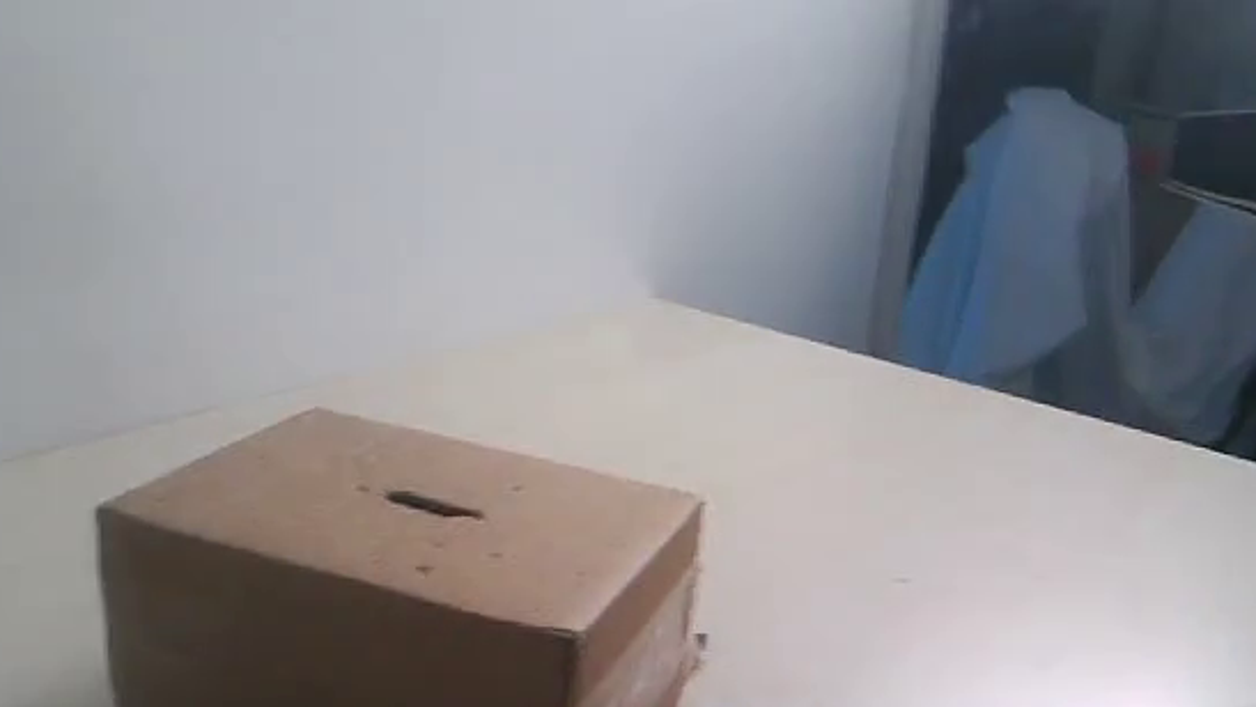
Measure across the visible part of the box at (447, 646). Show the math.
Real span ≈ 22.7 cm
Edge pixels: (100, 567), (676, 699)
Span in the image = √((676 - 100)² + (699 - 567)²) = 591 px
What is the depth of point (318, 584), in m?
0.383
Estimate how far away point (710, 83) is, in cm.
106.6
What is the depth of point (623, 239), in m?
1.048
